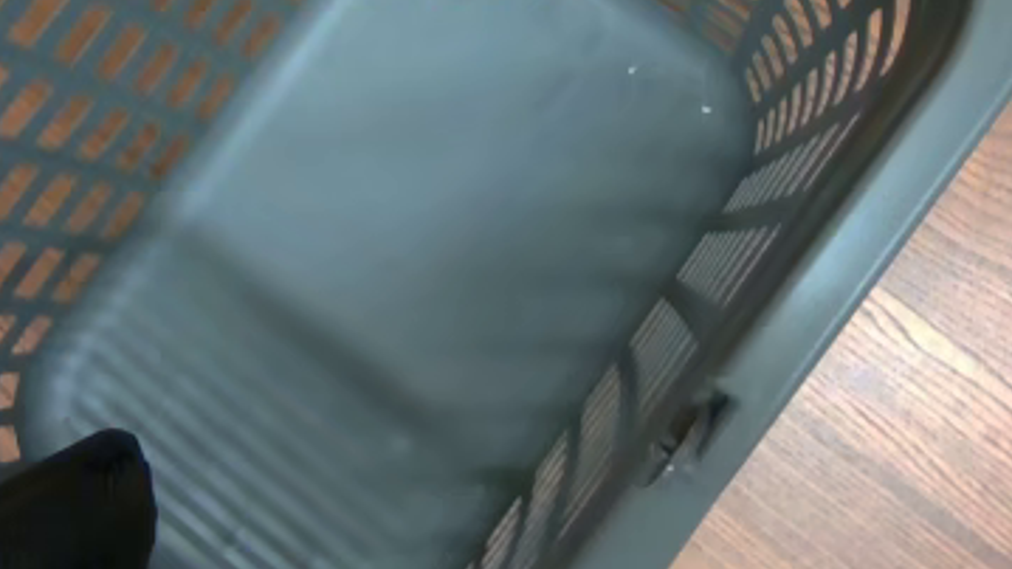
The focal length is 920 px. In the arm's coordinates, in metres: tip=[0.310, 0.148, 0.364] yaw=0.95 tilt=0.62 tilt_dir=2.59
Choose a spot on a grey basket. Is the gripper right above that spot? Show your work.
Grey basket: at (376, 40)
Going straight down, the gripper lands at: (646, 346)
Gap right in the image ≈ -0.140 m
Gap up in the image ≈ 0.153 m
Image right, in the arm's axes = (cos(yaw), sin(yaw)) = (cos(0.95), sin(0.95)) = (0.582, 0.813)
Image up, in the arm's axes = (-sin(yaw), cos(yaw)) = (-0.813, 0.582)
Move = gap right × image right + gap up × image up = -0.140 × (0.582, 0.813) + 0.153 × (-0.813, 0.582) = (-0.206, -0.025) m
Target = tip + move = (0.310, 0.148) + (-0.206, -0.025) = (0.104, 0.123) m
Distance to move = √((-0.206)² + (-0.025)²) = 0.208 m
Lined up (within 0.02 m)? 0.208 ≥ 0.02, so no
